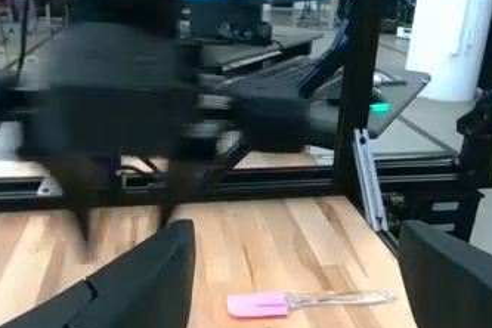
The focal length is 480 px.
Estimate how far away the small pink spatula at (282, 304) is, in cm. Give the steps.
Actual size ≈ 15.7 cm
Edge pixels: (228, 305), (378, 303)
Apparent size = √((378 − 228)² + (305 − 303)²) = 150 px
Distance from the camera = focal length × actual size / apparent size = 480 × 15.7 / 150 = 50.2 cm
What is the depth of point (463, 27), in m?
3.62
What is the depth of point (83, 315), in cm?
6.4
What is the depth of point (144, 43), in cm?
19.1
